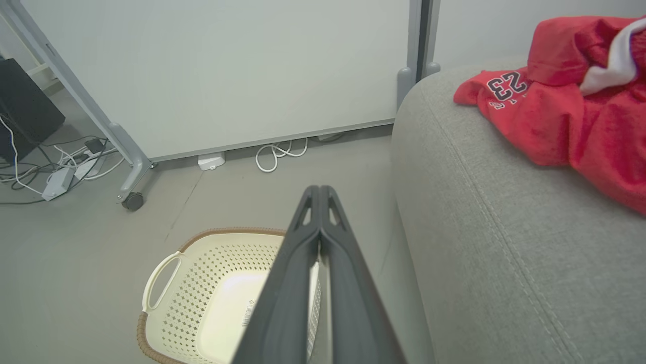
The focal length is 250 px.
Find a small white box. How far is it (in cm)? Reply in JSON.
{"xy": [209, 161], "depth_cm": 90.9}
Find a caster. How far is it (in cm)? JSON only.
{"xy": [133, 202], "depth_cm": 81.6}
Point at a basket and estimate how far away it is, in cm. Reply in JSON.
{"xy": [192, 326], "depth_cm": 47.9}
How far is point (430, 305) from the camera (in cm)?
30.9
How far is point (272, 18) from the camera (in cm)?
60.0
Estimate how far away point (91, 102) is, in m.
0.74
